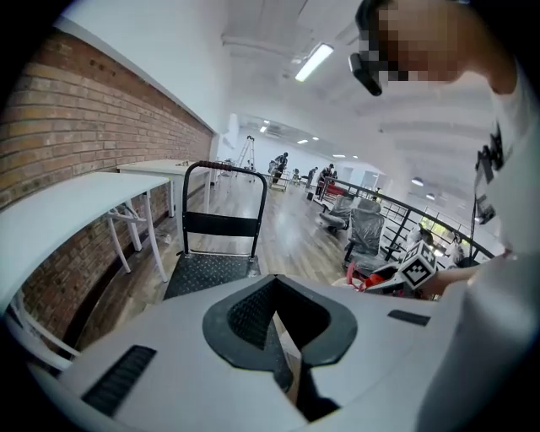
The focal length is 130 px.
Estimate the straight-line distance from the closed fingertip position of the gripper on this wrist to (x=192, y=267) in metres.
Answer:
0.881

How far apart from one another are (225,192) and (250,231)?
249.7 cm

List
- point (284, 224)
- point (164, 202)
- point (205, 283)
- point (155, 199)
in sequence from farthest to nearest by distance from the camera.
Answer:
point (284, 224) → point (164, 202) → point (155, 199) → point (205, 283)

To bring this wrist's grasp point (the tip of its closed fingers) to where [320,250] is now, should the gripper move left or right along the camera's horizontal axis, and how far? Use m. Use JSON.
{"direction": "right", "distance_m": 0.653}

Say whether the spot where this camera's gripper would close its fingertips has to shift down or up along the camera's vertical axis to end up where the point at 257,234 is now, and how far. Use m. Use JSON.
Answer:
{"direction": "down", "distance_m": 0.083}

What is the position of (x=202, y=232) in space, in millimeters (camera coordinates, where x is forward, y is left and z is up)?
(765, 446, -116)

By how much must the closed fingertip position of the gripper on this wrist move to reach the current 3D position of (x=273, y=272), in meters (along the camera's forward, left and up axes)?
(1.015, -0.012, -0.482)

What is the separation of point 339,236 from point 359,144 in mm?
3569

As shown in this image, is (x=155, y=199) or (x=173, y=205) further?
(x=173, y=205)

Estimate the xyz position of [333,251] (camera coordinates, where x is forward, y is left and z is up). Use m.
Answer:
(1.665, -0.880, -0.528)

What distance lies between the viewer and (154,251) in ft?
1.945

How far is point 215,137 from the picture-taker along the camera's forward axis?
113.13 inches

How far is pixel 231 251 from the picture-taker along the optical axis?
1247mm

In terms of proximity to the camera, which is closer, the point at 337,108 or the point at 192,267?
the point at 192,267

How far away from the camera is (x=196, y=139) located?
1910mm

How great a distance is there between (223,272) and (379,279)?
83.9 cm

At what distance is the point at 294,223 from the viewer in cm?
230.8

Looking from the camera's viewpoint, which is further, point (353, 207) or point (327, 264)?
point (353, 207)

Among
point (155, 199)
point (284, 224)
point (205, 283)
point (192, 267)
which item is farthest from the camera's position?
point (284, 224)

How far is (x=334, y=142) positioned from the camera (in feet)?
11.390

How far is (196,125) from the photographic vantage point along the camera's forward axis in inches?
67.44

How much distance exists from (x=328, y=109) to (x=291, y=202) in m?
3.128

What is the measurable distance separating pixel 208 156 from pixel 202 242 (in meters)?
2.704

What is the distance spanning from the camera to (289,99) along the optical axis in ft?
9.130

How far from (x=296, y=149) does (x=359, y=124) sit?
2.572m

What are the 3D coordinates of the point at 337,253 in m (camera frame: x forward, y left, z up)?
(1.641, -0.922, -0.549)

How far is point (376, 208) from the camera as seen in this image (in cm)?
145.1
